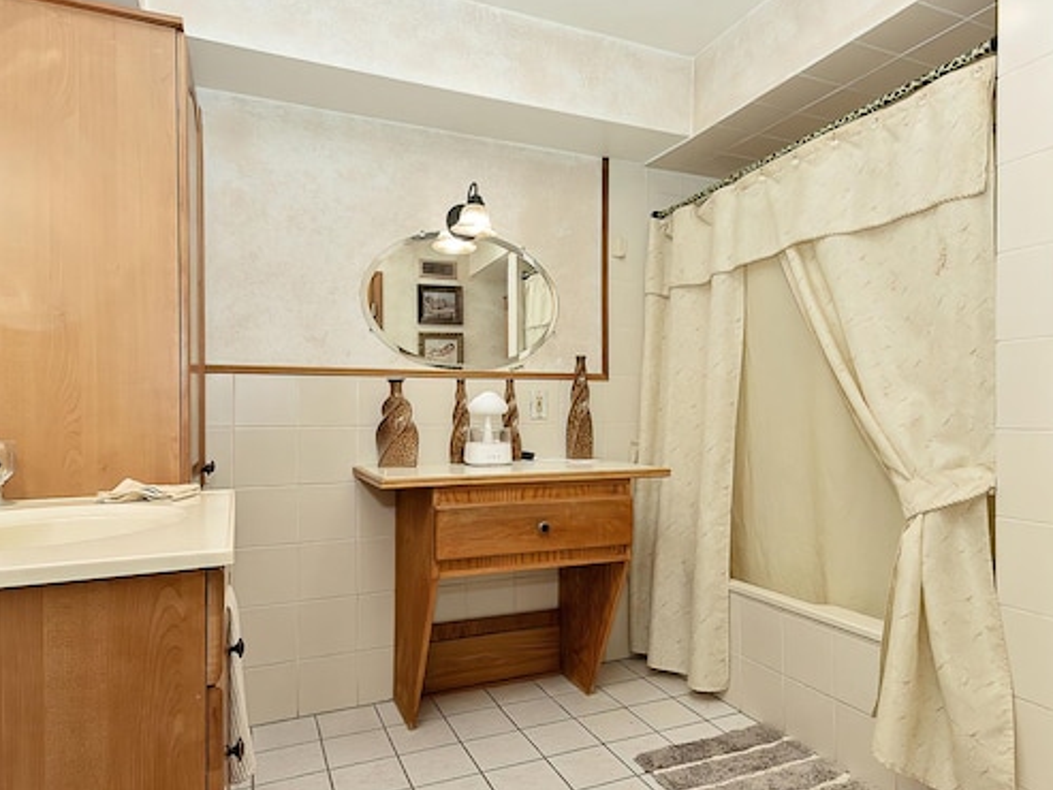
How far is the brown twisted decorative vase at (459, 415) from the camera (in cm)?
257.2
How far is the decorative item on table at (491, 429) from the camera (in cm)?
242.0
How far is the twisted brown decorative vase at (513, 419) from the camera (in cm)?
266.8
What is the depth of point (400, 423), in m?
2.42
